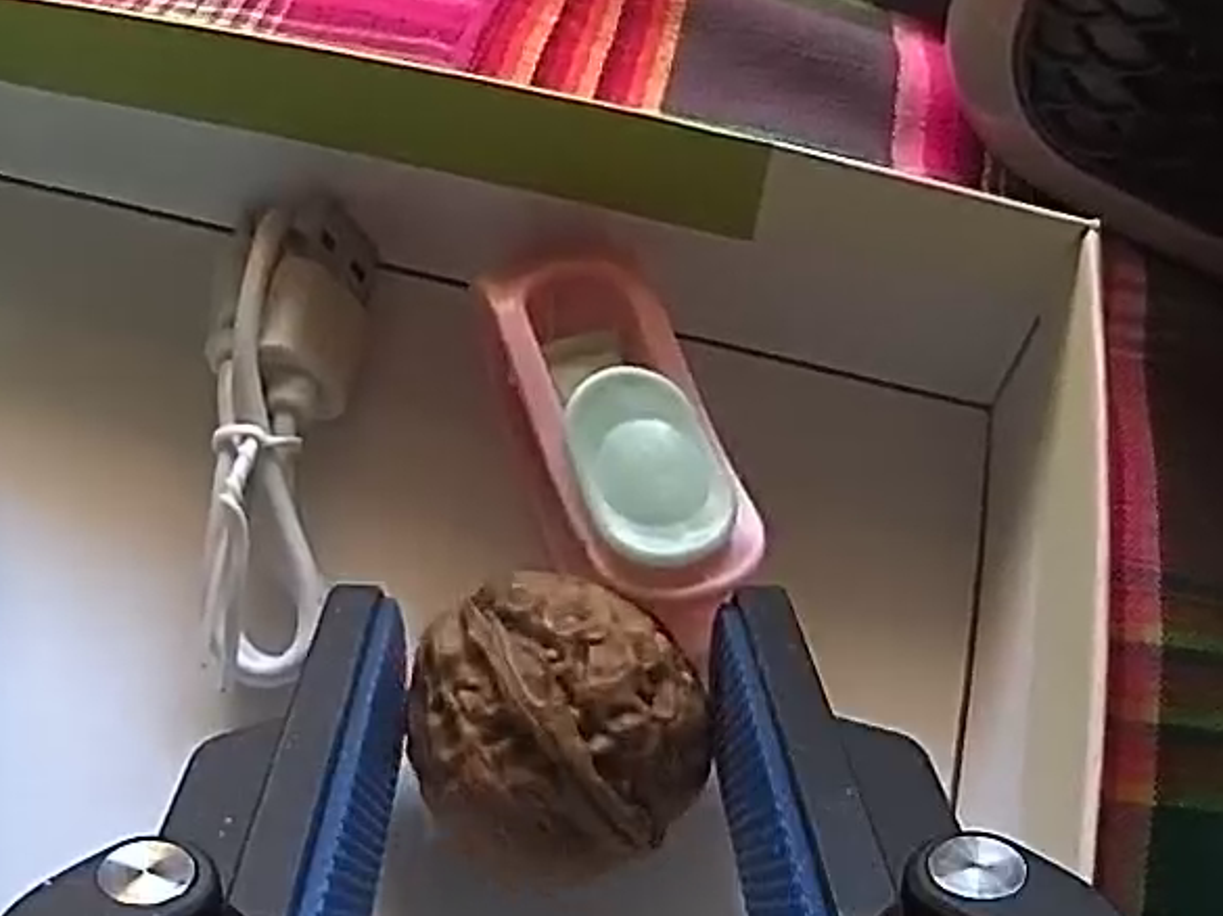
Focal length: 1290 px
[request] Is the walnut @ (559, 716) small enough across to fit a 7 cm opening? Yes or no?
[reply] yes
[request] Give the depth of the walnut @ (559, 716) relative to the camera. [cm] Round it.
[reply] About 11 cm from the camera.
